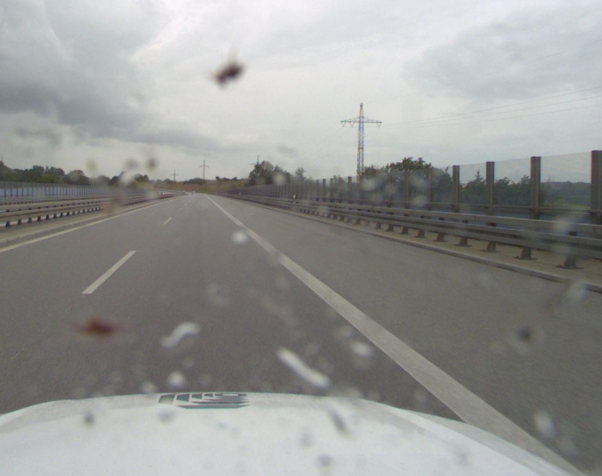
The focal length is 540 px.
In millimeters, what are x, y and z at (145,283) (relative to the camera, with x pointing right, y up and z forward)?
(-2675, -764, 8905)

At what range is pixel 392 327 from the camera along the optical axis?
6.44 m

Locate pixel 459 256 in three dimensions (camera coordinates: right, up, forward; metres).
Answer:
(3.42, -0.35, 13.33)

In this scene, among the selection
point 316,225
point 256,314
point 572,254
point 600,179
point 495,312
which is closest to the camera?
point 256,314

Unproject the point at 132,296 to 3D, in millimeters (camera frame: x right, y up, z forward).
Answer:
(-2501, -848, 7674)

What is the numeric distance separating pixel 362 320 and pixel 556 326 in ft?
6.69

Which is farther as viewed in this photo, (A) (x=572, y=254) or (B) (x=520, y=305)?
(A) (x=572, y=254)

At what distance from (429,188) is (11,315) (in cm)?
1583

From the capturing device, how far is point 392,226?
66.2 feet

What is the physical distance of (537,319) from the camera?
706 centimetres

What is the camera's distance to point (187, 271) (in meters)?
10.1

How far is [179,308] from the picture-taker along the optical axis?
694cm

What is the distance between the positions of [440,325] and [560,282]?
399 cm

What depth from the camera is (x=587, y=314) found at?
24.4 feet

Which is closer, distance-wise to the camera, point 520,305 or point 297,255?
point 520,305

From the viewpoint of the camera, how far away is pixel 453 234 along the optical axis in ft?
58.7

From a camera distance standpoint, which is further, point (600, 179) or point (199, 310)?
point (600, 179)

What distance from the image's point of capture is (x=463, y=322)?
6.75 metres

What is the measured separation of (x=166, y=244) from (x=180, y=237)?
2.25 meters

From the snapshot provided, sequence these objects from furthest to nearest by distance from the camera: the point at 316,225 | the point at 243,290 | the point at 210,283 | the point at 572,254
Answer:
the point at 316,225 > the point at 572,254 > the point at 210,283 > the point at 243,290

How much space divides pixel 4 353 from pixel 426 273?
7.50m

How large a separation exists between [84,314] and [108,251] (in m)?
7.21

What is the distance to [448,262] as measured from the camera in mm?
11988
